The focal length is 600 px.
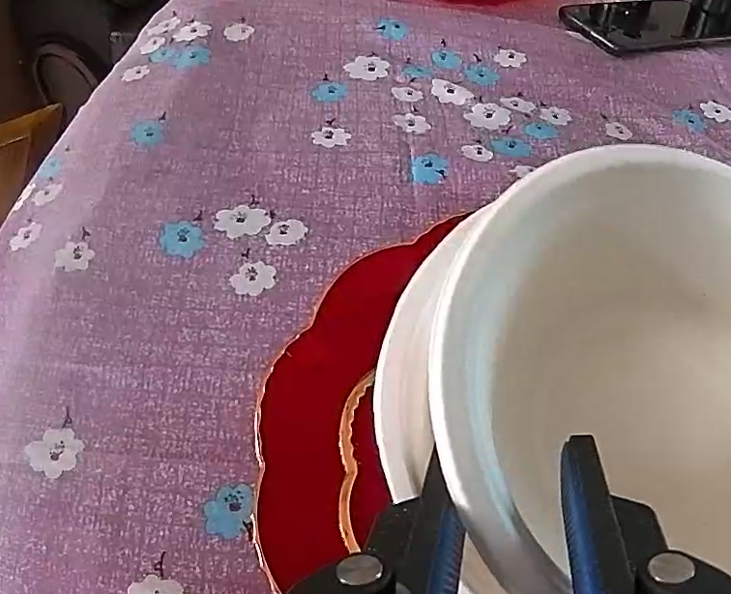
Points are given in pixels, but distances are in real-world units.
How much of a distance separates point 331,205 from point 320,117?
7.4 cm

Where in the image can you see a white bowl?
(407,409)

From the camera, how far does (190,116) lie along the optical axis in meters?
0.332

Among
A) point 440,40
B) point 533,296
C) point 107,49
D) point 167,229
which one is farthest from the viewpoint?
point 107,49

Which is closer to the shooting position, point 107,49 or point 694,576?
point 694,576

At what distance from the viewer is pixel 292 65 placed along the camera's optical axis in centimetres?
36.8

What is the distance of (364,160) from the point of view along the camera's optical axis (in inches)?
12.48

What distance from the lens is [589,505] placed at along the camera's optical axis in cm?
8.8

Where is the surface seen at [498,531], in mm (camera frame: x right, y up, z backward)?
(22, -41, -95)

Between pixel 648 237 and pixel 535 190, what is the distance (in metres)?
0.037

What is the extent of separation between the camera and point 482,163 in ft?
1.020

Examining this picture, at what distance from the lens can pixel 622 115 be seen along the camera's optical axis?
34.6 cm

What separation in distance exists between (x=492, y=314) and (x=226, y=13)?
0.374 meters

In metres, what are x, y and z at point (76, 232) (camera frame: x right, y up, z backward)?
(-0.150, 0.031, -0.278)

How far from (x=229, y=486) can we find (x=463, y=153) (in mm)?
214

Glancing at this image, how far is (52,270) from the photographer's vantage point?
0.264 m

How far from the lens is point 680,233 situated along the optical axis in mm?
141

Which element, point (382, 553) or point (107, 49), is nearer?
point (382, 553)
